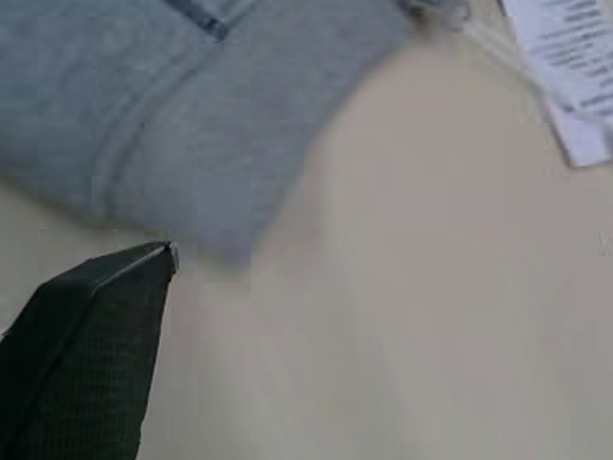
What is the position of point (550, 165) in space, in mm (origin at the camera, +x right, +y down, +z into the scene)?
(92, -24, 242)

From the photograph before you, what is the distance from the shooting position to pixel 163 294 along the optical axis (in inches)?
4.10

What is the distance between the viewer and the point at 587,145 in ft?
0.805

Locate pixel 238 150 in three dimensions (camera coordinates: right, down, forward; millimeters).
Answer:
(-20, -23, 192)

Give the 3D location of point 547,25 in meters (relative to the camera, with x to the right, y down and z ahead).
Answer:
(0.097, -0.082, 0.254)

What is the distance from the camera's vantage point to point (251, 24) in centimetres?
20.0

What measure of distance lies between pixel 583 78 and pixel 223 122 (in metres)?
0.149

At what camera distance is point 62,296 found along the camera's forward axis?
7.6 centimetres

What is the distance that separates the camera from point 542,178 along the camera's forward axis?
24.0cm

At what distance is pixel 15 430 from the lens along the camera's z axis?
60mm

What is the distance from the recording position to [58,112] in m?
0.178

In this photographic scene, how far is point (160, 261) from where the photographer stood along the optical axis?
10.1cm

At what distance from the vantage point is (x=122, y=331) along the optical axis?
0.082 m
